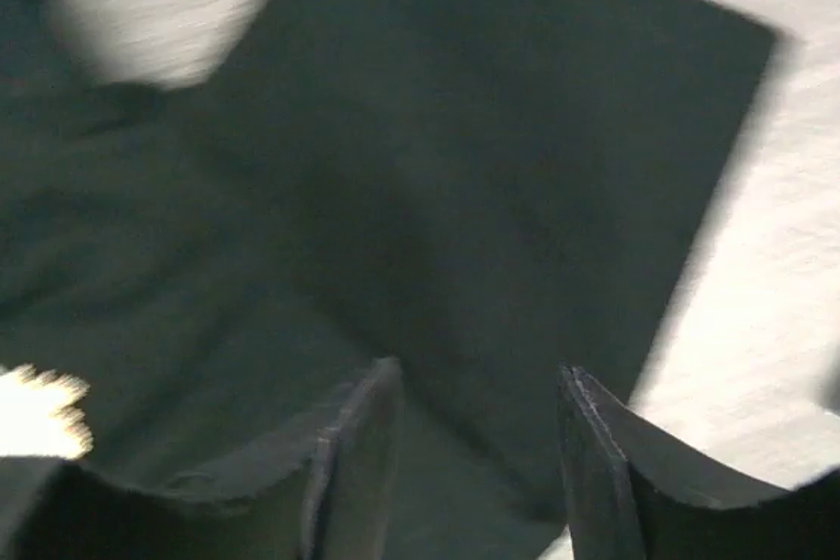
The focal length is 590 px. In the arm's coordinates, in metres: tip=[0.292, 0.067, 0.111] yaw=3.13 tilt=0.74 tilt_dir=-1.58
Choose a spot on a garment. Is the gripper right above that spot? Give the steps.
Garment: pixel (448, 162)
Going straight down, the gripper lands at: (480, 318)
Gap right in the image ≈ -0.014 m
Gap up in the image ≈ 0.062 m
Image right, in the arm's axes = (cos(yaw), sin(yaw)) = (cos(3.13), sin(3.13)) = (-1.000, 0.012)
Image up, in the arm's axes = (-sin(yaw), cos(yaw)) = (-0.012, -1.000)
Move = gap right × image right + gap up × image up = -0.014 × (-1.000, 0.012) + 0.062 × (-0.012, -1.000) = (0.013, -0.062) m
Goal = tip + move = (0.292, 0.067) + (0.013, -0.062) = (0.305, 0.005) m
Distance to move = √(0.013² + (-0.062)²) = 0.063 m
Lined up (within 0.02 m)? 0.063 ≥ 0.02, so no
